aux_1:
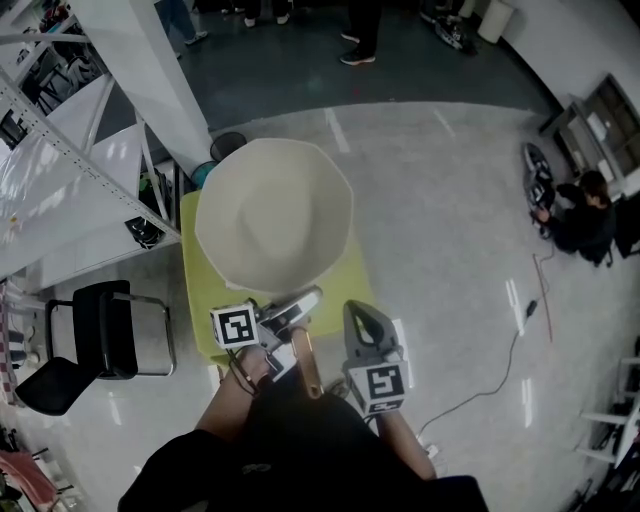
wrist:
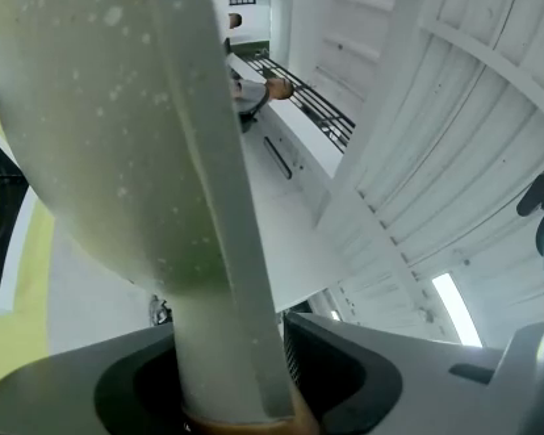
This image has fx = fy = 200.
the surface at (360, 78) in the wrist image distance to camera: 4.6 m
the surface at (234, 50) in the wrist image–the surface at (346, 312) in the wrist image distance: 8.0 m
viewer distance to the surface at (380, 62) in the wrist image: 1.3 m
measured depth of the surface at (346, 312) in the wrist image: 3.7 m
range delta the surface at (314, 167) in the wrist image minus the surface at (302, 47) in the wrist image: -2.5 m
